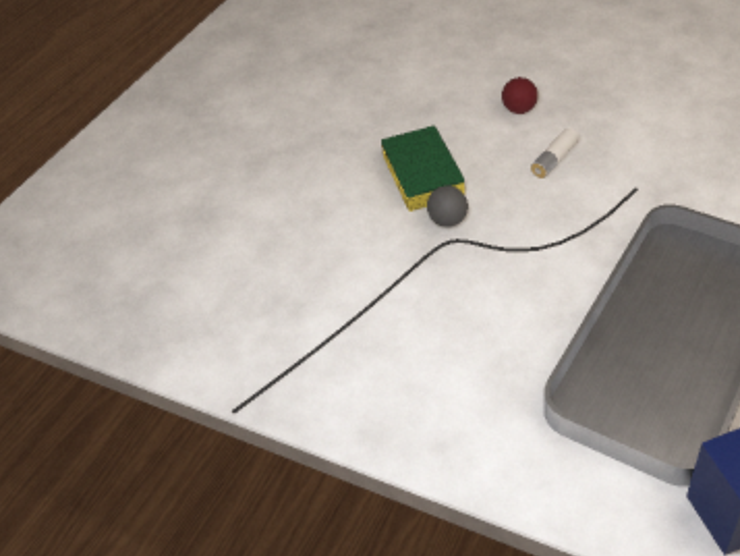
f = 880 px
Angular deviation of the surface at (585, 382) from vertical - 90 degrees
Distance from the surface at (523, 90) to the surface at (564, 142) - 8.7 cm
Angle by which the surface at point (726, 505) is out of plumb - 0 degrees
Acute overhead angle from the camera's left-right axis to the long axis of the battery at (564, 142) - 51 degrees
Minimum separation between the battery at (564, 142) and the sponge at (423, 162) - 7.8 cm
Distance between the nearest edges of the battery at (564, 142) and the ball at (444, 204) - 9.2 cm
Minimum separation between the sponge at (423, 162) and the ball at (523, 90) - 9.2 cm
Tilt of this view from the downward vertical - 43 degrees
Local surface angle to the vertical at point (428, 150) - 90 degrees
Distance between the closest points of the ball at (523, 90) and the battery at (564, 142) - 5.3 cm
